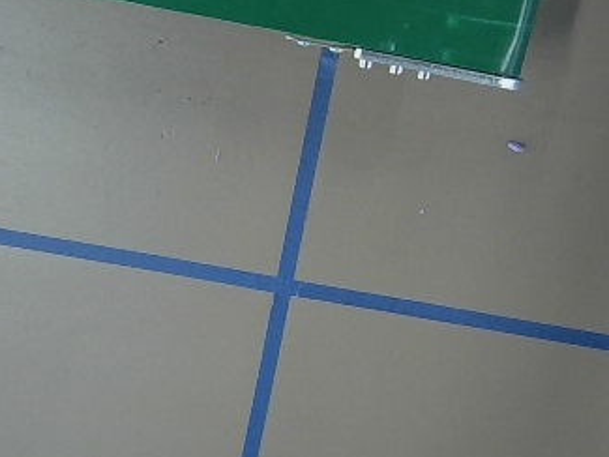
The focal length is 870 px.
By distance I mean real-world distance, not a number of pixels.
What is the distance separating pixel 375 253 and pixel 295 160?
0.074m

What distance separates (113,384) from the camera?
0.543 m

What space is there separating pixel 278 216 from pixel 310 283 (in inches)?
1.81

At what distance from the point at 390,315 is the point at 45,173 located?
218 millimetres

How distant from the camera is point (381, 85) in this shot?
47.8 centimetres

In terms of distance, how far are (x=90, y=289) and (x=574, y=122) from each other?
298 mm

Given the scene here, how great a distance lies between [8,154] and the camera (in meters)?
0.497

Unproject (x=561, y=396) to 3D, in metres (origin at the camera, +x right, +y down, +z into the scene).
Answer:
(0.158, 0.103, 0.538)

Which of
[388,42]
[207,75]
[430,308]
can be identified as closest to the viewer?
[388,42]

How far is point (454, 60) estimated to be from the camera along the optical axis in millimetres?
400

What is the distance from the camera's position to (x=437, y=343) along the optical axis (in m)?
0.529

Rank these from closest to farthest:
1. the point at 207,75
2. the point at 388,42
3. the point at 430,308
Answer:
the point at 388,42
the point at 207,75
the point at 430,308

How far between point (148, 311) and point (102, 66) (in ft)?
0.489

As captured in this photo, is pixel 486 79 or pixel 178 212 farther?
pixel 178 212

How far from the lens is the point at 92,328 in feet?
1.742

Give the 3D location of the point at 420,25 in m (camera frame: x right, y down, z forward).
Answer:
(0.054, -0.094, 0.395)

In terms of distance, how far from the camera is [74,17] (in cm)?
47.0

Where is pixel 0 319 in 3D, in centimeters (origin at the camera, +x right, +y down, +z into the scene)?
(-18.3, 5.4, 53.1)

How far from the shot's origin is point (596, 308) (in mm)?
518

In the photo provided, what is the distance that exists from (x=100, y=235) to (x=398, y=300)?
0.180 metres

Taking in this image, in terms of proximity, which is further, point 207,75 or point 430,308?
point 430,308

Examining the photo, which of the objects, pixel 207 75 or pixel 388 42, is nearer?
pixel 388 42

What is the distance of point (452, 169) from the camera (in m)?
0.493
